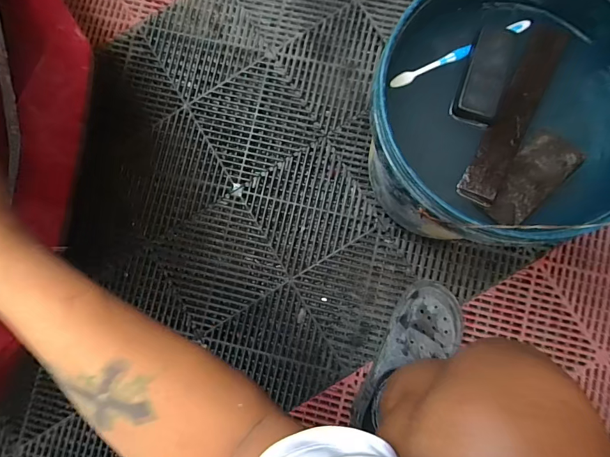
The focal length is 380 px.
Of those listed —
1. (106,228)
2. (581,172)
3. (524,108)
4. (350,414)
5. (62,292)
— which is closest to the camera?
(62,292)

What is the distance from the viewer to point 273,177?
0.743 metres

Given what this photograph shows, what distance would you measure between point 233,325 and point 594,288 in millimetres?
684

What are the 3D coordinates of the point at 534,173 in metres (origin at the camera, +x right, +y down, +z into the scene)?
(0.280, -0.067, 0.468)

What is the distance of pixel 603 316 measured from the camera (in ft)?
2.338

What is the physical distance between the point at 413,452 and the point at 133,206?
2.193 ft

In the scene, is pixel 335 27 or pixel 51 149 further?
pixel 335 27

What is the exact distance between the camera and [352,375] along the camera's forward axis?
69.6 centimetres

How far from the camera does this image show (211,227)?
73.9 cm

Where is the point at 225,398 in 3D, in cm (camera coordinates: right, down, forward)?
(-6.0, 12.9, 29.1)

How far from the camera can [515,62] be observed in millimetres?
466

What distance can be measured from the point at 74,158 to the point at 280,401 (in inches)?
20.58

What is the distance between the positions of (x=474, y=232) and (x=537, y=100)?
0.641 feet

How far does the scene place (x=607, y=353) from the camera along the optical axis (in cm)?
70.8

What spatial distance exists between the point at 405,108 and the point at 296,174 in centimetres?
26.8

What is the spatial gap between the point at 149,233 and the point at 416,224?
0.495 meters

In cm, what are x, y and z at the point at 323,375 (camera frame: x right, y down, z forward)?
(3.4, 26.8, 70.1)

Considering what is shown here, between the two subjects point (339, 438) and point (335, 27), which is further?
point (335, 27)

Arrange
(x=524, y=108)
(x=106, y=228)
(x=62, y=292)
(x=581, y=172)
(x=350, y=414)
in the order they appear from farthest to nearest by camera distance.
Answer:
(x=106, y=228)
(x=350, y=414)
(x=581, y=172)
(x=524, y=108)
(x=62, y=292)

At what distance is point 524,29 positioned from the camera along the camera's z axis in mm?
488

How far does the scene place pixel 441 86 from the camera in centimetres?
49.1

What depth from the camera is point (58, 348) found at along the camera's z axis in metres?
0.253

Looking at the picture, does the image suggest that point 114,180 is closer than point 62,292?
No
